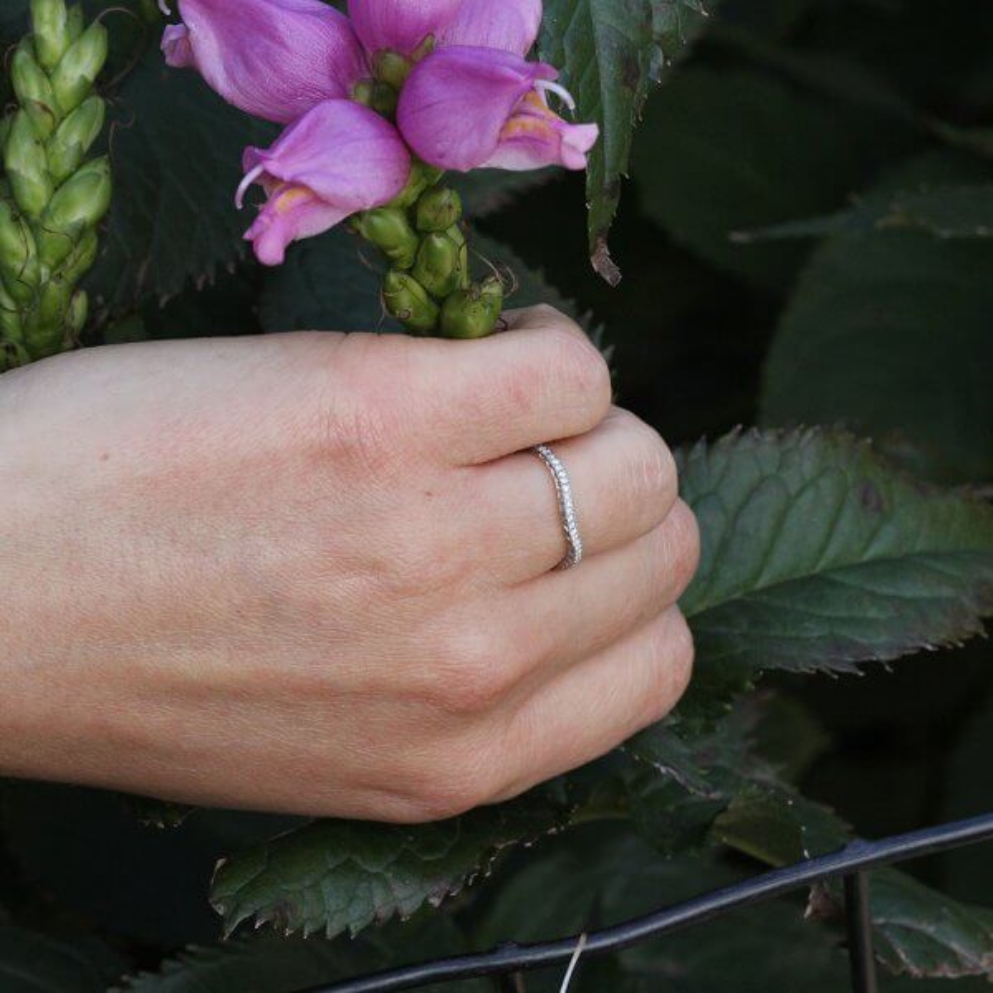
**If you measured the silver ring at pixel column 563, row 507 with a tape, what would you get along its longest side? (Unit: millimeters) No need to be exact.**
Approx. 19 millimeters

**I need the length of the pink flower at pixel column 489, row 113. (Unit: millimeters) No need to be exact.**
Approx. 28 millimeters

**Can you tell whether the pink flower at pixel column 489, row 113 is broader than 40 millimeters? (Y/N)**
N

**How far does the camera sit from the pink flower at pixel column 489, row 113? (Unit: millimeters) No need to be exact.**
Approx. 346 millimeters

